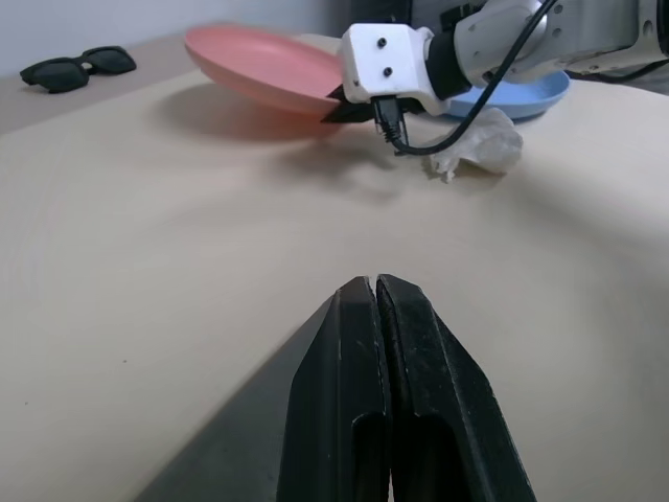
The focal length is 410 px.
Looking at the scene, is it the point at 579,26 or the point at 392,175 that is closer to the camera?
the point at 579,26

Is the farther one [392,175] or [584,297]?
[392,175]

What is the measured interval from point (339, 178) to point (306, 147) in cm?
6.0

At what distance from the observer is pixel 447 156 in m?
0.332

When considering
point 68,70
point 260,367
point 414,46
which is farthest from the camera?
point 68,70

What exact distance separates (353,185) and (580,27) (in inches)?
6.98

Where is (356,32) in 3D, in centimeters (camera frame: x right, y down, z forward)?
(1.4, -14.5, 27.3)

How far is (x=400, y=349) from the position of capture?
0.067 metres

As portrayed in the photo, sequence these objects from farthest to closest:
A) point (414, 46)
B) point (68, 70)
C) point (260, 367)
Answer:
point (68, 70)
point (414, 46)
point (260, 367)

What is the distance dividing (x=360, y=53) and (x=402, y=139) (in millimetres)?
65

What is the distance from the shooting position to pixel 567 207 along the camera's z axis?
313 mm

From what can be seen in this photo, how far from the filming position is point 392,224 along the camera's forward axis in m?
0.294

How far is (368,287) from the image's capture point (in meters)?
0.092

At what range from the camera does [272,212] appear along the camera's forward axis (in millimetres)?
303

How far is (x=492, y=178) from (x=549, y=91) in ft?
0.696

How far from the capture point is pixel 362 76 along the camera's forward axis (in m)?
0.275

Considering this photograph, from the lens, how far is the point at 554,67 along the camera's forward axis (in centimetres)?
26.9

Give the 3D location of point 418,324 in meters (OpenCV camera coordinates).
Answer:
(0.014, 0.013, 0.073)

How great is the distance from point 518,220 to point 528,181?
61 mm

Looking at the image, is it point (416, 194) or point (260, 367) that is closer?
point (260, 367)

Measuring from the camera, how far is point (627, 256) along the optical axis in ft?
0.884

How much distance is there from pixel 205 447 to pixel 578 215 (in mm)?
289

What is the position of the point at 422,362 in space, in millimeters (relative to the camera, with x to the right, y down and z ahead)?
(14, 17, 65)
